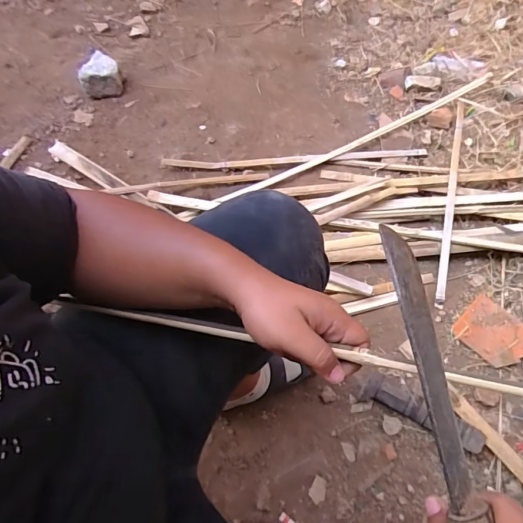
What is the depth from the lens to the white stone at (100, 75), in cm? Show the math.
Opposite edges: (98, 50), (98, 99)
True size parallel to the image plane ≈ 13.6 cm
Apparent size = 99 - 50 = 49 px
Focal length ≈ 410 px
Distance from the camera = focal length × true size / apparent size = 410 × 13.6 / 49 = 113.8 cm
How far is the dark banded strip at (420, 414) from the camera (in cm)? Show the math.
Opposite edges: (362, 383), (485, 440)
True size parallel to the image plane ≈ 25.7 cm
Apparent size = √((485 - 362)² + (440 - 383)²) = 136 px
Distance from the camera = focal length × true size / apparent size = 410 × 25.7 / 136 = 77.5 cm
